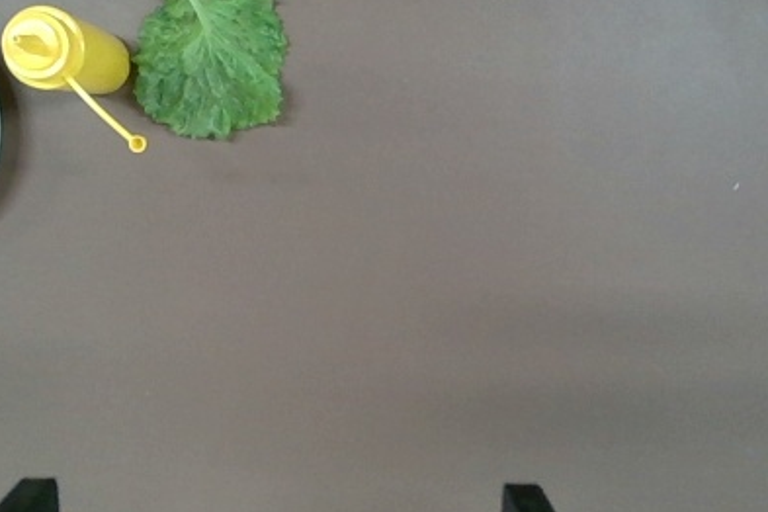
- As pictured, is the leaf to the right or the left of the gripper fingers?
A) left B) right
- A)
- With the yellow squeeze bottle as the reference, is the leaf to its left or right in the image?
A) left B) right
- B)
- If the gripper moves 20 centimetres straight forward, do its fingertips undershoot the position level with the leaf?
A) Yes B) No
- A)
